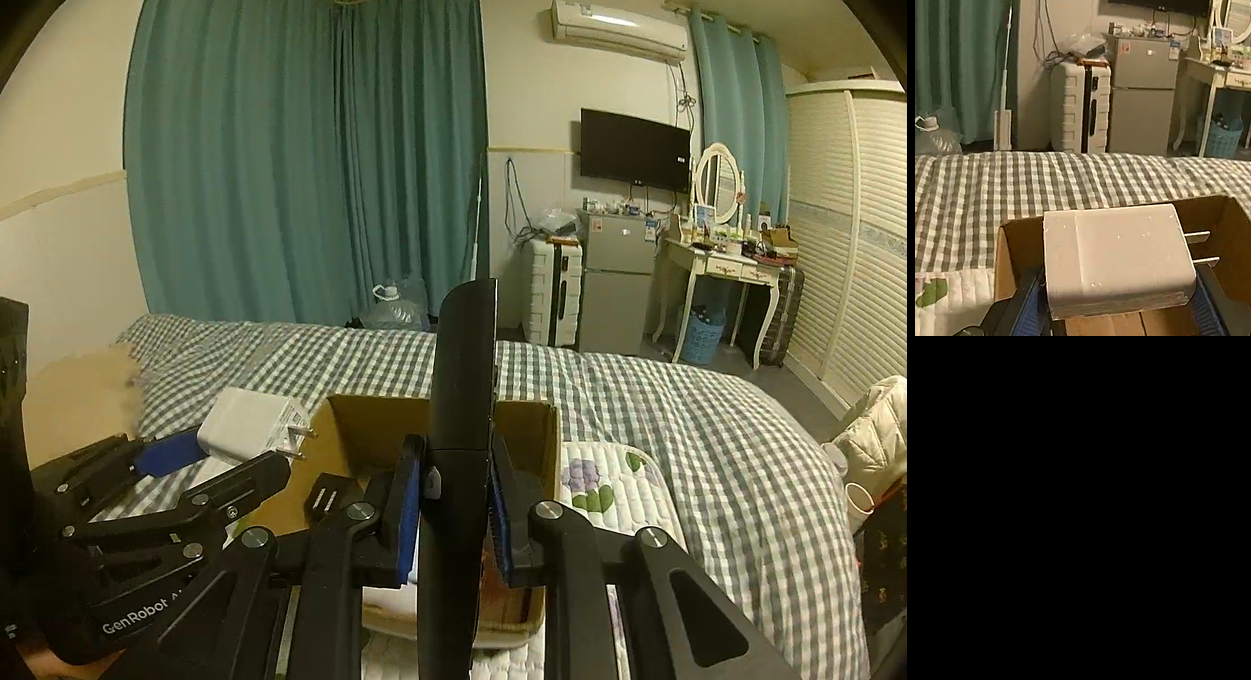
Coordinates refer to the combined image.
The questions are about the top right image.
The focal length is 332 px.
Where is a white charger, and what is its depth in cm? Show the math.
Location: (1117, 258)
Endpoints: (1044, 267), (1189, 254)
Size in the image = √((1189 - 1044)² + (267 - 254)²) = 146 px
Real size ≈ 5.0 cm
Depth = focal length × real size / size in the image = 332 × 5.0 / 146 = 11.4 cm
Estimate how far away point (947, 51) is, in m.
1.808
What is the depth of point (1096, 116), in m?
1.848
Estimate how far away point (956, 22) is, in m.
1.721
